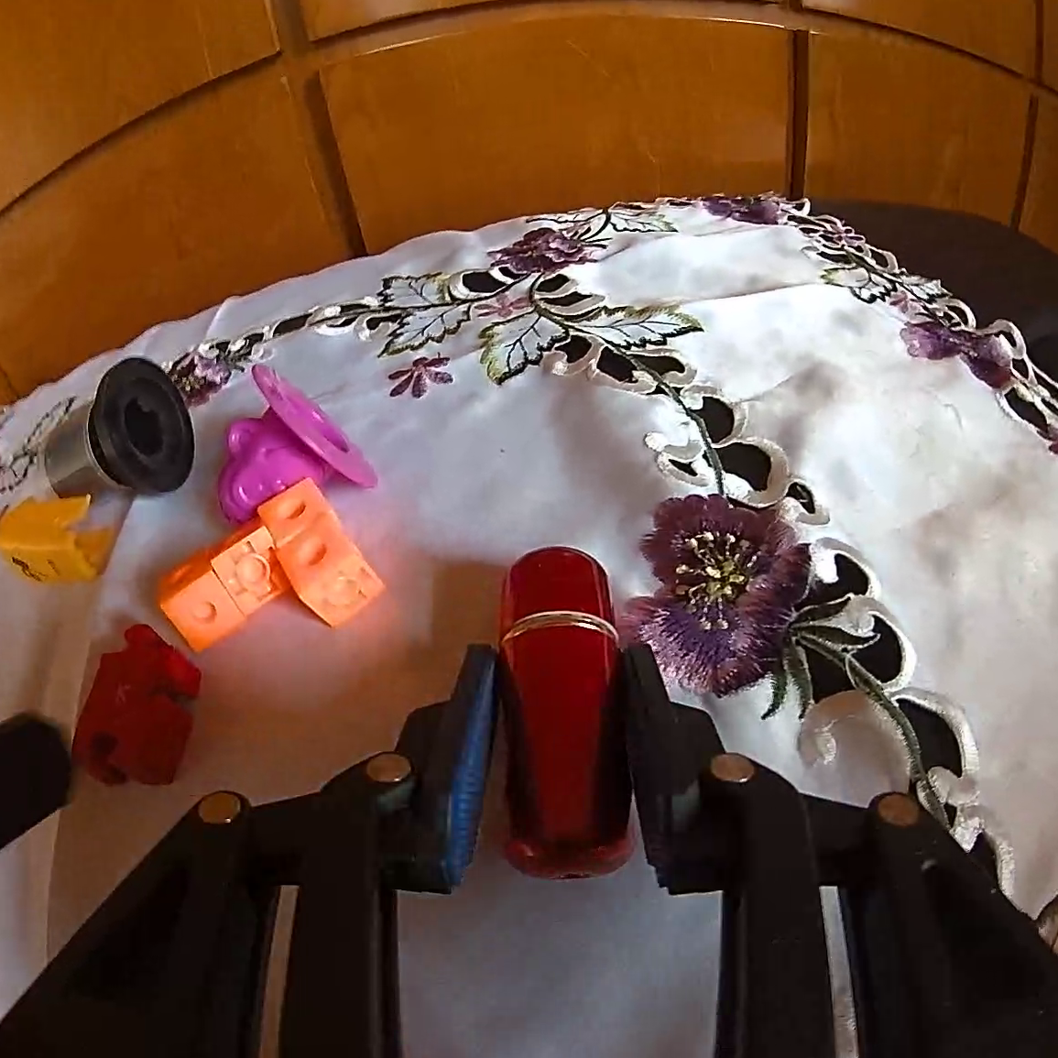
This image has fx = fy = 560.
the red lighter-like case @ x=557, y=622 - width (mm) = 22
the red lighter-like case @ x=557, y=622 camera depth (mm) = 113
closest to lens, the embroidered white cloth @ x=531, y=382 or the orange block @ x=322, y=564 = orange block
